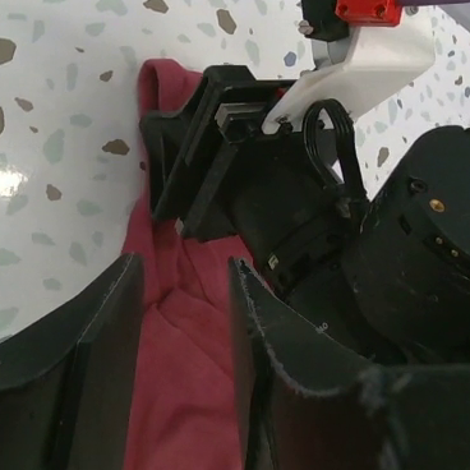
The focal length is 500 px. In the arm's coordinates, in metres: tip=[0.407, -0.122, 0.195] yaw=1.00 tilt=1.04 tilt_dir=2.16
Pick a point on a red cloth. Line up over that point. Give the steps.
Red cloth: at (184, 441)
Going straight down, the gripper lands at: (24, 240)
Offset right in the picture ≈ 0.113 m
Offset up in the picture ≈ -0.145 m
Picture right, in the arm's axes = (cos(yaw), sin(yaw)) = (cos(1.00), sin(1.00)) = (0.540, 0.841)
Picture up, in the arm's axes = (-sin(yaw), cos(yaw)) = (-0.841, 0.540)
Move = offset right × picture right + offset up × picture up = 0.113 × (0.540, 0.841) + (-0.145) × (-0.841, 0.540) = (0.183, 0.017) m
Target = tip + move = (0.407, -0.122) + (0.183, 0.017) = (0.590, -0.105) m
Distance to move = √(0.183² + 0.017²) = 0.184 m
Lined up before the move (within 0.02 m)? 0.184 ≥ 0.02, so no
